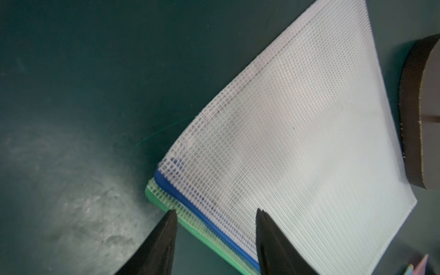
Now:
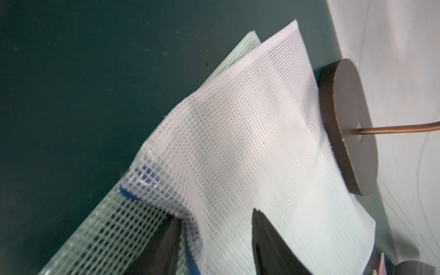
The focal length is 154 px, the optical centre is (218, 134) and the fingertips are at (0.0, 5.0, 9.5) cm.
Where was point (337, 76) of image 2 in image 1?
[434, 51]
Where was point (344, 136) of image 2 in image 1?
[422, 119]
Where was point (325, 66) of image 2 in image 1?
[422, 39]
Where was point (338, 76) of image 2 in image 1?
[433, 53]
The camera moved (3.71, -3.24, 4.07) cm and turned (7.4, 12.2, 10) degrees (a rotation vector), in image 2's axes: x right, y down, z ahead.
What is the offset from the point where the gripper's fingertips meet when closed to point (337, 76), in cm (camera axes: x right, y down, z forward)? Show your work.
In image 1: (434, 51)
Lens distortion: small
With the camera's turn undone = (434, 51) rotated by (-7.4, -12.2, -10) degrees = (339, 65)
Parallax in y = 65 − 76 = -11 px
Pixels from centre = 65 − 134 = -69 px
Depth = (focal length × move down − pixels from centre × move ahead) ÷ parallax = (154 × (-3.24) − (-69) × 4.07) ÷ (-11) = (-498.96 − (-280.83)) ÷ (-11) = -218.13 ÷ (-11) = 19.8 cm
Right of the camera ≈ 15.3 cm
Down from the camera ≈ -7.0 cm
From the fingertips = (right, down, depth) − fingertips = (15.3, -7.0, 19.8) − (0.0, 5.0, 9.5) = (15.3, -12.0, 10.3) cm
Between the fingers? no
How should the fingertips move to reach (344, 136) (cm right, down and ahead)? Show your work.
In image 1: (422, 119)
Lens distortion: small
With the camera's turn undone = (422, 119) rotated by (-7.4, -12.2, -10) degrees = (346, 115)
Parallax in y = 115 − 136 = -21 px
Pixels from centre = 115 − 134 = -19 px
Depth = (focal length × move down − pixels from centre × move ahead) ÷ parallax = (154 × (-3.24) − (-19) × 4.07) ÷ (-21) = (-498.96 − (-77.33)) ÷ (-21) = -421.63 ÷ (-21) = 20.1 cm
Right of the camera = (x − centre x) × depth ÷ focal length = (344 − 218) × 20.1 ÷ 154 = 16.4 cm
Down from the camera = (y − centre y) × depth ÷ focal length = (136 − 134) × 20.1 ÷ 154 = 0.3 cm
From the fingertips = (right, down, depth) − fingertips = (16.4, 0.3, 20.1) − (0.0, 5.0, 9.5) = (16.4, -4.7, 10.6) cm
Between the fingers? no
